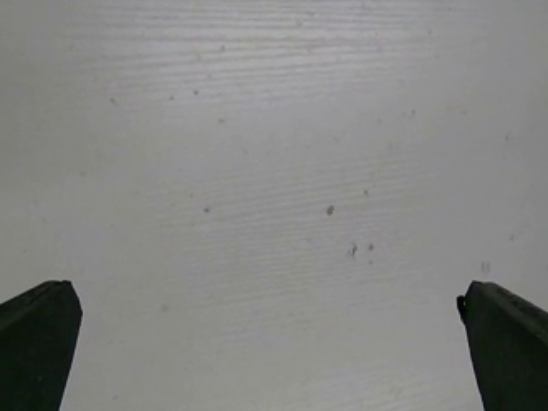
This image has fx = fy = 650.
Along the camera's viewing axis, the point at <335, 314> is 37 cm out.
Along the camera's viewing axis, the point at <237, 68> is 36 cm out.
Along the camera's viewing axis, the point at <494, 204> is 40 cm out.
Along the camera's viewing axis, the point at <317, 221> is 37 cm out.
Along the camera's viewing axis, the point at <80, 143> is 33 cm out.
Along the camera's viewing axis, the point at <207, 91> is 35 cm out.
